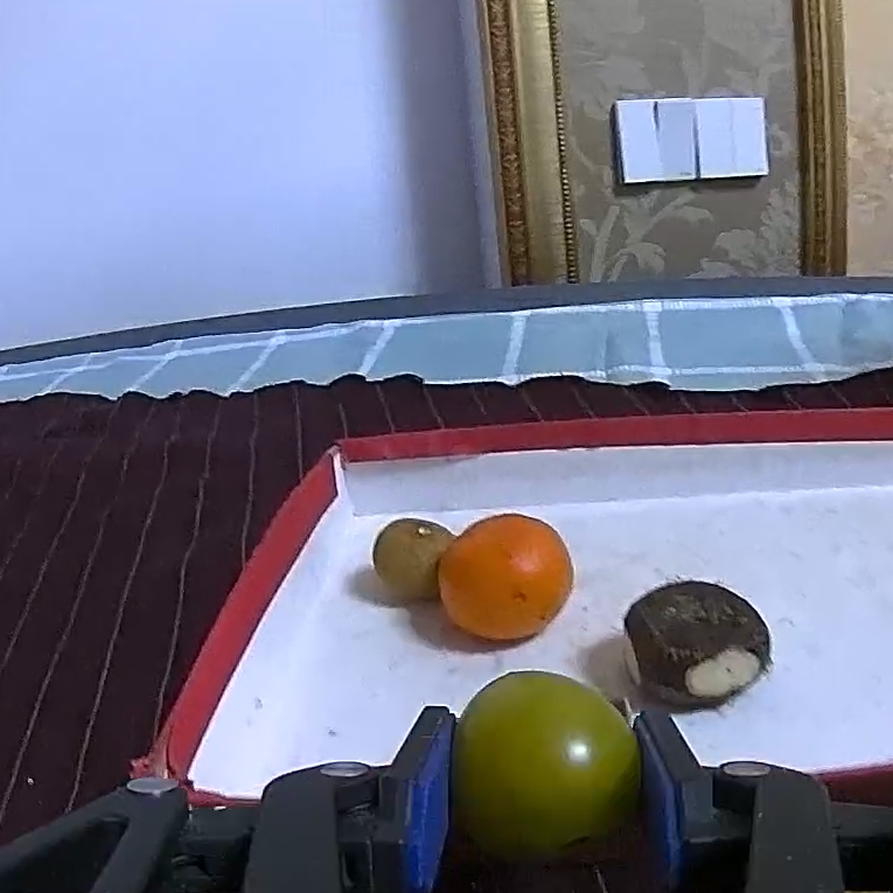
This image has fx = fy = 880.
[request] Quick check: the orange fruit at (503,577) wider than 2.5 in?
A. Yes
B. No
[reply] B
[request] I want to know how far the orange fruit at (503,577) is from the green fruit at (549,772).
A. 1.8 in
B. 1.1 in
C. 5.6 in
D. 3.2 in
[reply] C
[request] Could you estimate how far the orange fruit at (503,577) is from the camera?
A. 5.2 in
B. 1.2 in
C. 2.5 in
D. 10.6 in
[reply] D
